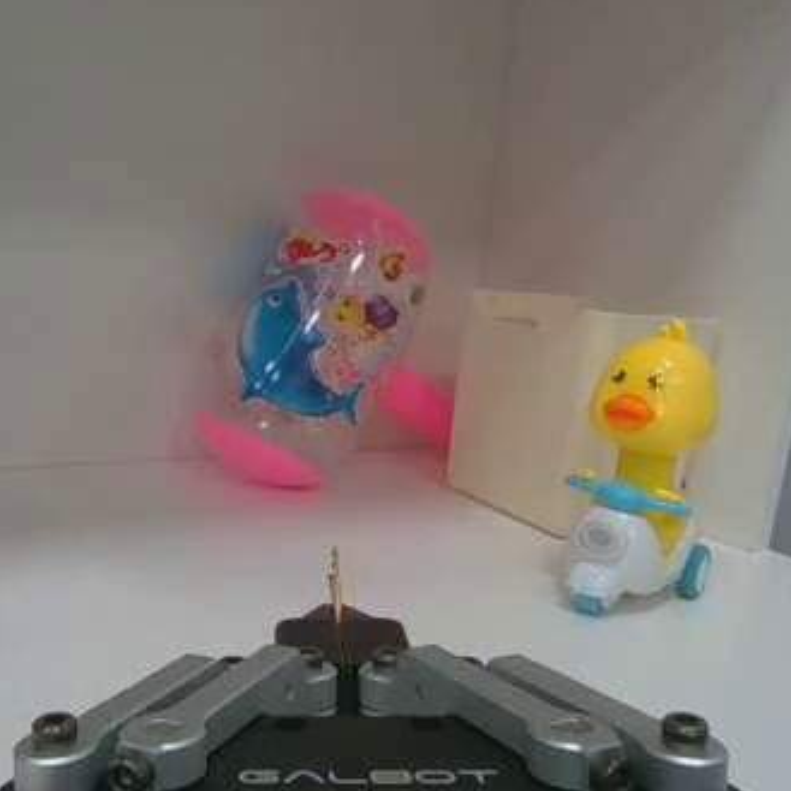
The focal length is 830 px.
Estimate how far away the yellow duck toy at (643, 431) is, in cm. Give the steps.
Real span ≈ 12.8 cm
Edge pixels: (635, 592), (648, 340)
Span in pixels = sqrt((648 - 635)^2 + (592 - 340)^2) = 252 px
Distance = focal length * real span / span in pixels = 830 * 12.8 / 252 = 42.2 cm
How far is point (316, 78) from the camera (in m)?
0.552
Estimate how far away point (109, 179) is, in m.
0.497
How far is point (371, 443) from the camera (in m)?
0.649
